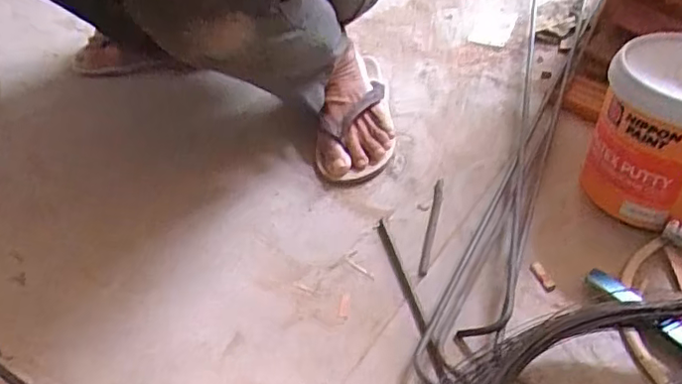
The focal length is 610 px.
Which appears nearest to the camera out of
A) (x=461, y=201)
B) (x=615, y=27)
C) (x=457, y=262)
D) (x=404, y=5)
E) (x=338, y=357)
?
(x=338, y=357)

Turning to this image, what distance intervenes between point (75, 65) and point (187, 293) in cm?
43.2

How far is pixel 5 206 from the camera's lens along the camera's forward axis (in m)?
0.72

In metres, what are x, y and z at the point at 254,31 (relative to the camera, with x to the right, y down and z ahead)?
(-0.070, -0.131, 0.497)

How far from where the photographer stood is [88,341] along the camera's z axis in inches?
23.24

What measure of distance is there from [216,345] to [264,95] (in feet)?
1.10

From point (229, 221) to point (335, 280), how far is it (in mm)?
152

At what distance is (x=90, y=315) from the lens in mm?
618

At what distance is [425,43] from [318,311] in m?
0.49

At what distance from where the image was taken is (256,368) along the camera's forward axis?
57.0 centimetres

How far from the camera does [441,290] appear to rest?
62.2 centimetres

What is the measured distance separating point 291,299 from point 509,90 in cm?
44.6

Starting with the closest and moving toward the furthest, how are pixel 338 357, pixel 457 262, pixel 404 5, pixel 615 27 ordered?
pixel 338 357, pixel 457 262, pixel 615 27, pixel 404 5

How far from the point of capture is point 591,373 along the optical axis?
22.53 inches

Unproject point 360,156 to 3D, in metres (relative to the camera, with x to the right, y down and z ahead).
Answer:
(0.024, -0.043, 0.731)

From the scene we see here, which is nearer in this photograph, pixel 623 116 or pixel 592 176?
pixel 623 116

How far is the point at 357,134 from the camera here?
29.07 inches

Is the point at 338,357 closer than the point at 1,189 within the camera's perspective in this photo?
Yes

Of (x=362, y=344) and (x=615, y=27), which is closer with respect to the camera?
(x=362, y=344)

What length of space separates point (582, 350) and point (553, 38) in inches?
20.48

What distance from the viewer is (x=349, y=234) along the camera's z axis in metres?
0.67

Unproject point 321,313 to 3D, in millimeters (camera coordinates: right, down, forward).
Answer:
(-20, 120, 607)

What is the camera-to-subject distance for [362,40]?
0.89 metres
